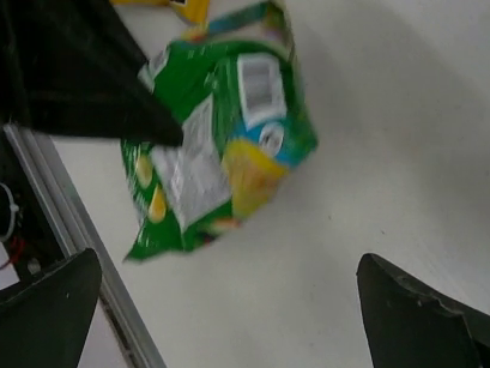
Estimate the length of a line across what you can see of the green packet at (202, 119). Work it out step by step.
Real size ≈ 9.7 cm
Edges: (183, 35), (229, 230)
Apparent size = √((229 - 183)² + (230 - 35)²) = 200 px
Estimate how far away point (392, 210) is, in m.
0.29
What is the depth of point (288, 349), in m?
0.34
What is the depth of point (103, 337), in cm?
44.9
